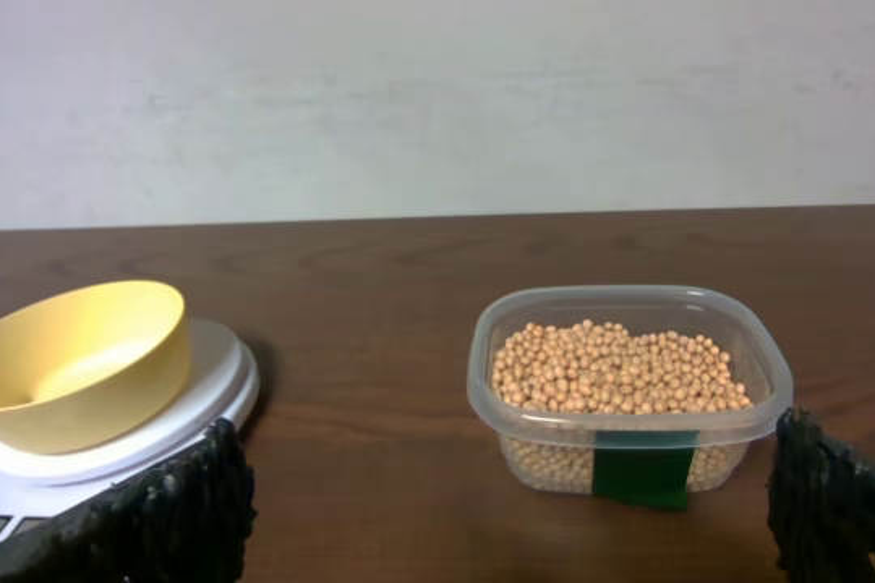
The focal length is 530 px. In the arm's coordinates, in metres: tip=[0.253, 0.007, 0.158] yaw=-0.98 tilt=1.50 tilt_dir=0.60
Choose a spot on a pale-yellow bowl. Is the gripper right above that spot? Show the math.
Pale-yellow bowl: at (76, 360)
Where the gripper would land: below the picture
Gap right in the picture ≈ -0.279 m
Gap up in the picture ≈ 0.199 m
Picture right, in the arm's axes = (cos(yaw), sin(yaw)) = (cos(-0.98), sin(-0.98)) = (0.557, -0.830)
Picture up, in the arm's axes = (-sin(yaw), cos(yaw)) = (0.830, 0.557)
Move = gap right × picture right + gap up × picture up = -0.279 × (0.557, -0.830) + 0.199 × (0.830, 0.557) = (0.010, 0.342) m
New position = tip + move = (0.253, 0.007) + (0.010, 0.342) = (0.263, 0.349) m
Length of the move = √(0.010² + 0.342²) = 0.342 m
Lined up (within 0.02 m)? 0.342 ≥ 0.02, so no
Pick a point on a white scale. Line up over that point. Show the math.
White scale: at (214, 397)
Where the gripper would land: below the picture
Gap right in the picture ≈ -0.184 m
Gap up in the picture ≈ 0.179 m
Picture right, in the arm's axes = (cos(yaw), sin(yaw)) = (cos(-0.98), sin(-0.98)) = (0.557, -0.830)
Picture up, in the arm's axes = (-sin(yaw), cos(yaw)) = (0.830, 0.557)
Move = gap right × picture right + gap up × picture up = -0.184 × (0.557, -0.830) + 0.179 × (0.830, 0.557) = (0.046, 0.252) m
New position = tip + move = (0.253, 0.007) + (0.046, 0.252) = (0.299, 0.259) m
Length of the move = √(0.046² + 0.252²) = 0.256 m
Lined up to begin with (within 0.02 m)? 0.256 ≥ 0.02, so no
